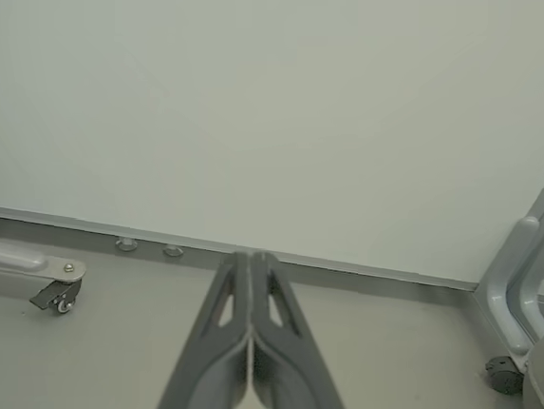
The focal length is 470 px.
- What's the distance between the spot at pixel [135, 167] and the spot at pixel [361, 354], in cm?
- 47.7 centimeters
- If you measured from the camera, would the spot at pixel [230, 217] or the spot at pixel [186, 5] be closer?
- The spot at pixel [186, 5]
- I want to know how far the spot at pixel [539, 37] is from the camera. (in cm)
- 67.4 centimeters
